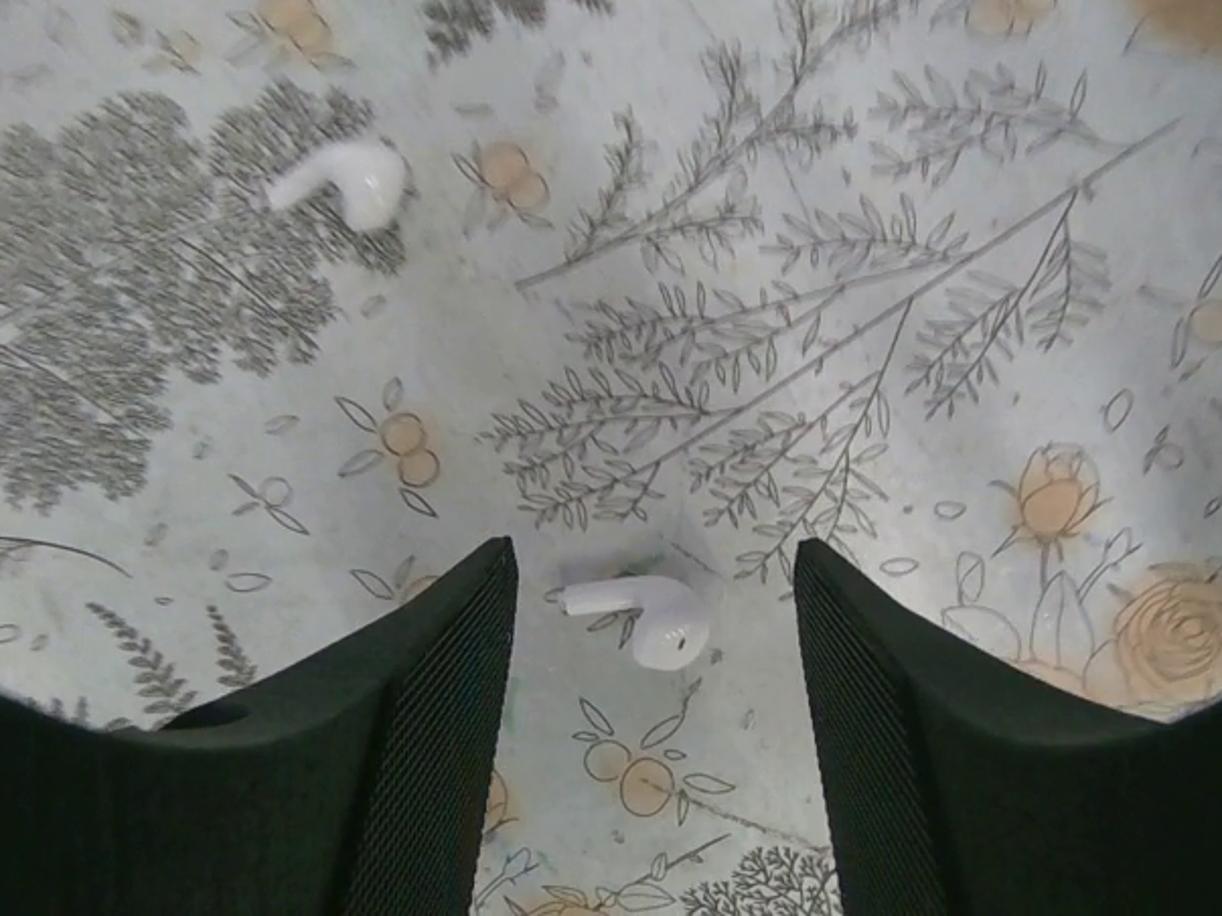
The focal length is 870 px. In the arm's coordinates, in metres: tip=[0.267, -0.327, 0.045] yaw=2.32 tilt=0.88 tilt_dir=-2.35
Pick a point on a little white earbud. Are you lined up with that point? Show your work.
Little white earbud: at (671, 631)
Going straight down, the gripper lands at: (670, 528)
Gap right in the image ≈ 0.001 m
Gap up in the image ≈ -0.021 m
Image right, in the arm's axes = (cos(yaw), sin(yaw)) = (cos(2.32), sin(2.32)) = (-0.681, 0.732)
Image up, in the arm's axes = (-sin(yaw), cos(yaw)) = (-0.732, -0.681)
Move = gap right × image right + gap up × image up = 0.001 × (-0.681, 0.732) + (-0.021) × (-0.732, -0.681) = (0.015, 0.015) m
New position = tip + move = (0.267, -0.327) + (0.015, 0.015) = (0.282, -0.312) m
Length of the move = √(0.015² + 0.015²) = 0.021 m
Lined up (within 0.02 m)? 0.021 ≥ 0.02, so no
